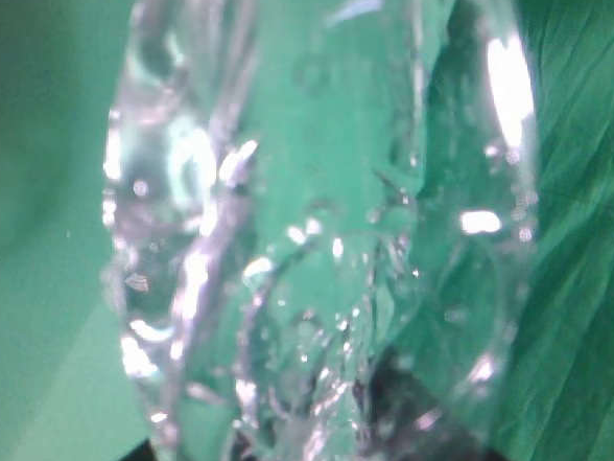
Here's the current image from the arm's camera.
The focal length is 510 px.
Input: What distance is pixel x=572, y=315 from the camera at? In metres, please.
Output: ~0.375 m
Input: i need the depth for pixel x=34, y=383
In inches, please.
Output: ~7.2 in
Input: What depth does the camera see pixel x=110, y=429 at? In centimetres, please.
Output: ~22.7 cm
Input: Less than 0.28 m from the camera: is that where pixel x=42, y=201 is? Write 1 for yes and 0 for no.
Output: 1
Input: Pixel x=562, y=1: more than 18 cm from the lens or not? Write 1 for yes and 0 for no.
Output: 1
